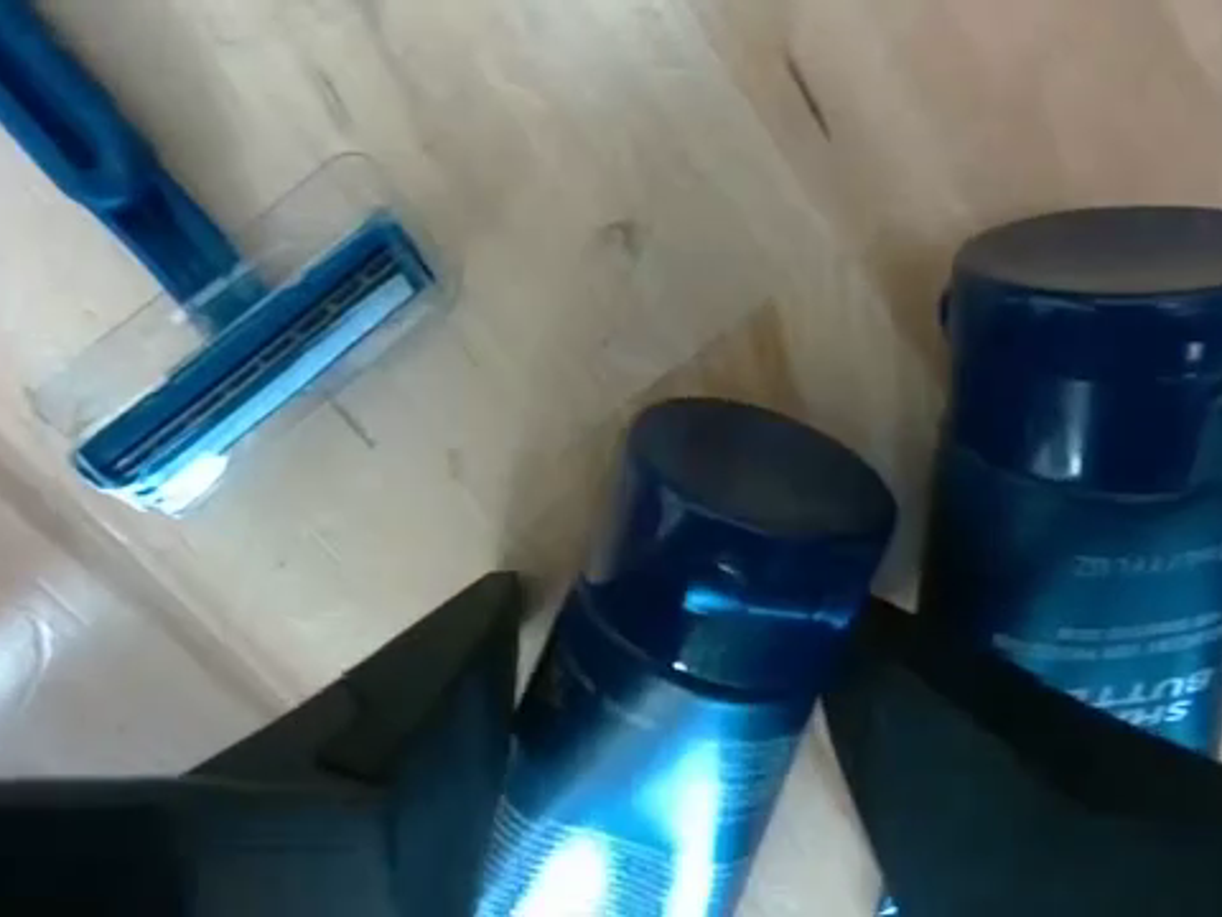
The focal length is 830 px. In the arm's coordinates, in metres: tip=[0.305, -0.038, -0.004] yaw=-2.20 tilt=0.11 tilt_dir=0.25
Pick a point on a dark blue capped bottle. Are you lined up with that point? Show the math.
Dark blue capped bottle: pixel (752, 548)
Spot straight below the gripper: (668, 609)
Error right in the picture ≈ 0.007 m
Error up in the picture ≈ 0.021 m
Picture right, in the arm's axes = (cos(yaw), sin(yaw)) = (cos(-2.20), sin(-2.20)) = (-0.589, -0.808)
Picture up, in the arm's axes = (-sin(yaw), cos(yaw)) = (0.808, -0.589)
Move = error right × picture right + error up × picture up = 0.007 × (-0.589, -0.808) + 0.021 × (0.808, -0.589) = (0.013, -0.018) m
Goal = tip + move = (0.305, -0.038) + (0.013, -0.018) = (0.318, -0.056) m
Length of the move = √(0.013² + (-0.018)²) = 0.022 m
Lined up (within 0.02 m)? 0.022 ≥ 0.02, so no
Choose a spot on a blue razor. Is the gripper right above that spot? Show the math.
Blue razor: pixel (230, 383)
Spot straight below the gripper: (668, 609)
Error right in the picture ≈ -0.043 m
Error up in the picture ≈ 0.035 m
Picture right, in the arm's axes = (cos(yaw), sin(yaw)) = (cos(-2.20), sin(-2.20)) = (-0.589, -0.808)
Picture up, in the arm's axes = (-sin(yaw), cos(yaw)) = (0.808, -0.589)
Move = error right × picture right + error up × picture up = -0.043 × (-0.589, -0.808) + 0.035 × (0.808, -0.589) = (0.054, 0.014) m
Goal = tip + move = (0.305, -0.038) + (0.054, 0.014) = (0.359, -0.024) m
Length of the move = √(0.054² + 0.014²) = 0.056 m
Lined up (within 0.02 m)? 0.056 ≥ 0.02, so no
